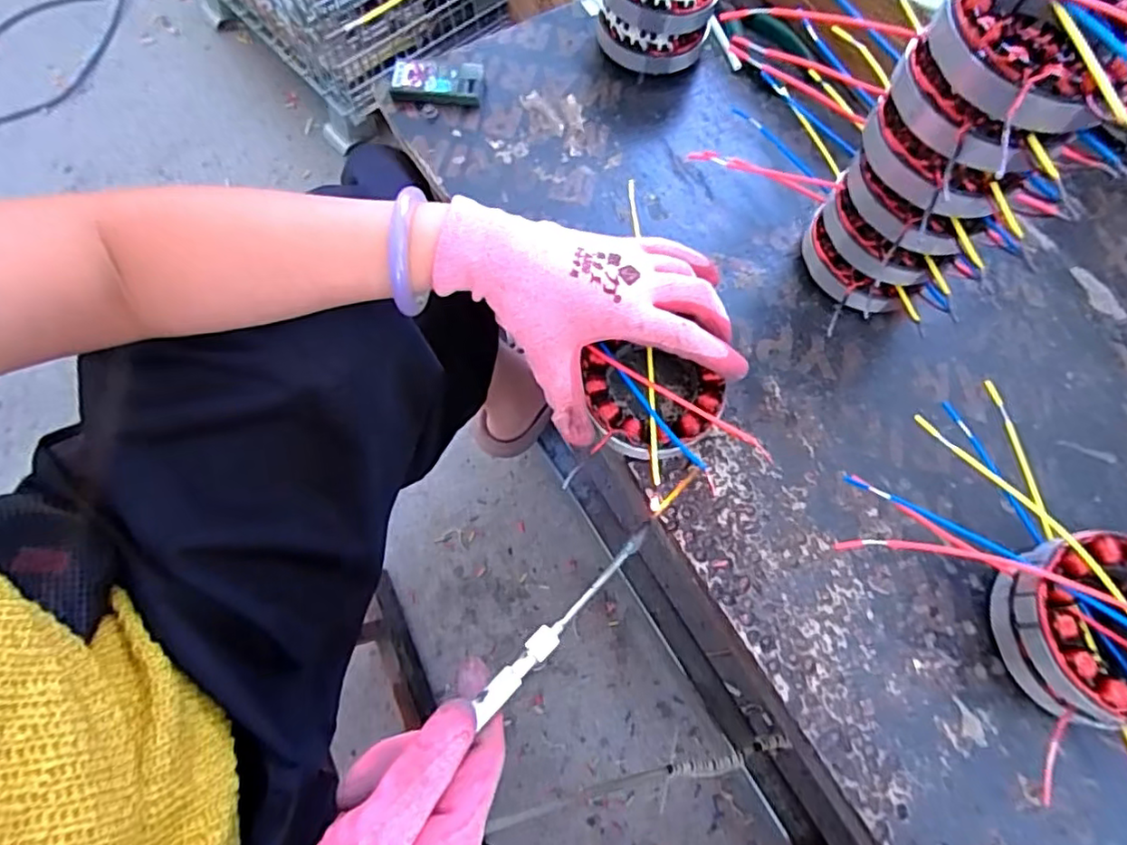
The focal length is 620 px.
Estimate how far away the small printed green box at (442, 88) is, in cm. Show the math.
Edges: (389, 79), (483, 87)
Physical span ~ 7.2 cm
Span in pixels = sqrt((483 - 389)**2 + (87 - 79)**2) = 94 px
Distance from the camera = focal length * physical span / span in pixels = 620 * 7.2 / 94 = 47.5 cm
